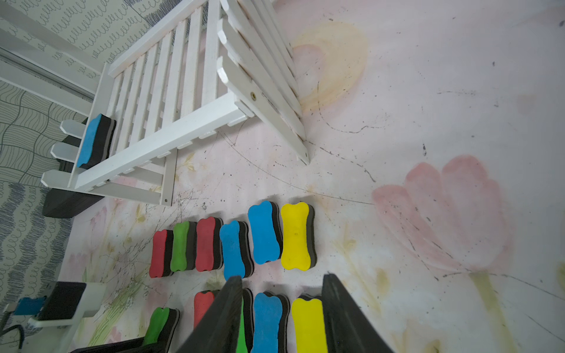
Query: Can the hand, opened 0.07 meters, get around the blue eraser at [262, 214]? (Y/N)
Result: Y.
Query: How distant is the red eraser at [159, 269] from the blue eraser at [262, 214]? Report lengths in metres. No need to be exact.
Result: 0.21
Query: Tell me the distance between the camera and the blue eraser at [262, 214]. Report lengths in metres. No need to be exact.
Result: 0.26
